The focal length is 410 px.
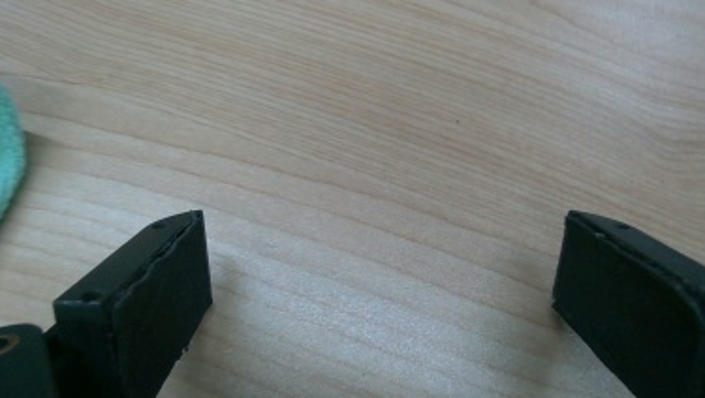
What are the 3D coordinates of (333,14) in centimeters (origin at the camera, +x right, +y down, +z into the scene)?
(-0.7, -6.5, 14.3)

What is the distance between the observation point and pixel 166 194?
110mm

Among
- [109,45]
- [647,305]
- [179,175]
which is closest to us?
[647,305]

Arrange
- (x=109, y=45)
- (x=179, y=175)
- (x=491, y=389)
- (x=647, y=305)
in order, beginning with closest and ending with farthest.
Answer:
(x=647, y=305) < (x=491, y=389) < (x=179, y=175) < (x=109, y=45)

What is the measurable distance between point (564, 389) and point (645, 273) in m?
0.04

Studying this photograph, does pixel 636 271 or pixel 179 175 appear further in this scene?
pixel 179 175

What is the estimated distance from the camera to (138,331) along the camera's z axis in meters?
0.06

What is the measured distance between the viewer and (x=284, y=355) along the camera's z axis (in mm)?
93

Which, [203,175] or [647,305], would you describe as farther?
[203,175]

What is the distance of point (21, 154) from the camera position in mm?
109

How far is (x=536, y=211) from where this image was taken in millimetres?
112

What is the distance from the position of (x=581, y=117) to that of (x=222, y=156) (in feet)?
0.36

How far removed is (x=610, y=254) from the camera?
0.238 feet

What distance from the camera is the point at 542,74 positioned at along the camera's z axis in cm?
13.4

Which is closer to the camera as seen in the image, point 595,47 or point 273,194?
point 273,194

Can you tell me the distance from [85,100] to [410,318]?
0.379 feet

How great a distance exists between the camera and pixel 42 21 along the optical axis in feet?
0.45

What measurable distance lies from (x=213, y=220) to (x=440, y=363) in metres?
0.07

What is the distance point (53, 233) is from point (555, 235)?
0.434 feet

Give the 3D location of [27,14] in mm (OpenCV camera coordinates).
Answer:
(-112, -64, 139)

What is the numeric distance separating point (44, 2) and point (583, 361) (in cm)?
20.0

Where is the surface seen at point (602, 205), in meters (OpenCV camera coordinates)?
(0.069, 0.002, 0.114)

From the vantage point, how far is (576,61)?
13.7 cm
